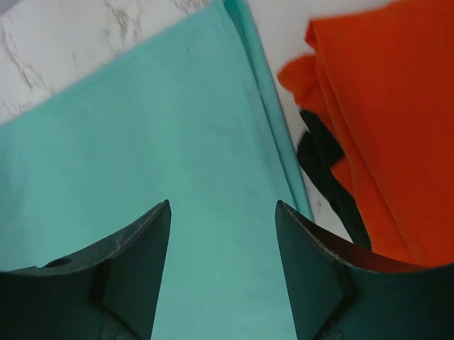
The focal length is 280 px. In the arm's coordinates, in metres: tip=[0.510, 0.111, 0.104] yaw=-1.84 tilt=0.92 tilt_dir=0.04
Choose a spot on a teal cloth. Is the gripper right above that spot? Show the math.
Teal cloth: pixel (179, 122)
Spot straight below the gripper: (261, 195)
Offset right in the picture ≈ -0.075 m
Offset up in the picture ≈ 0.064 m
Picture right, in the arm's axes = (cos(yaw), sin(yaw)) = (cos(-1.84), sin(-1.84)) = (-0.266, -0.964)
Picture up, in the arm's axes = (-sin(yaw), cos(yaw)) = (0.964, -0.266)
Move = offset right * picture right + offset up * picture up = -0.075 * (-0.266, -0.964) + 0.064 * (0.964, -0.266) = (0.082, 0.055) m
New position = tip + move = (0.510, 0.111) + (0.082, 0.055) = (0.592, 0.166) m
Length of the move = sqrt(0.082^2 + 0.055^2) = 0.099 m
Lined up (within 0.02 m)? 0.099 >= 0.02, so no
